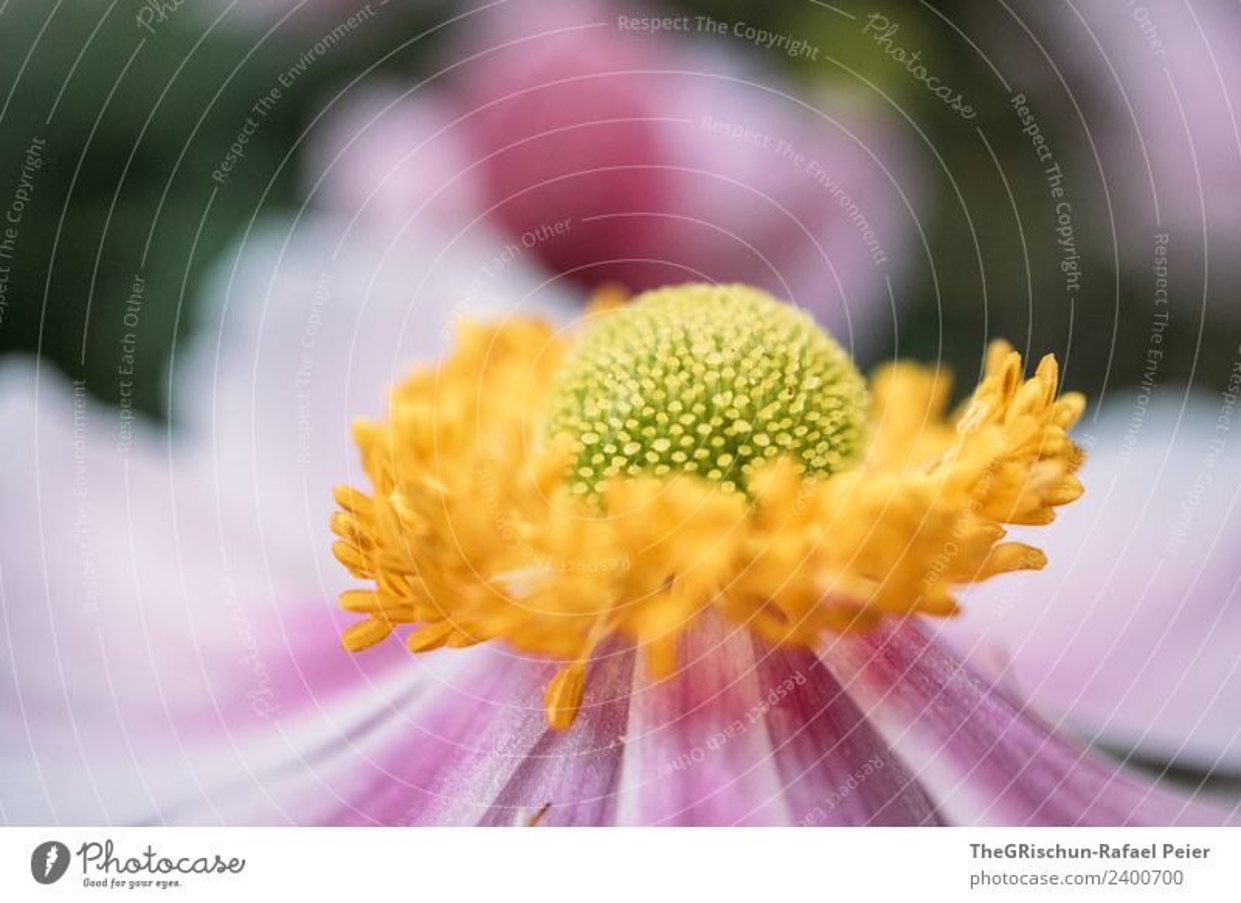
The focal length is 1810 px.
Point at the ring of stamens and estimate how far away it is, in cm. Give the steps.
Pixel: (674, 523)
Endpoints: (332, 523), (1077, 461)
Apparent size = sqrt((1077 - 332)^2 + (523 - 461)^2) = 748 px
Real size: about 1.9 cm
Distance = focal length * real size / apparent size = 1810 * 1.9 / 748 = 4.6 cm
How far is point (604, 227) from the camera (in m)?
0.06
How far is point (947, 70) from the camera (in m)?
0.05
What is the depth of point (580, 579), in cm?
4.5
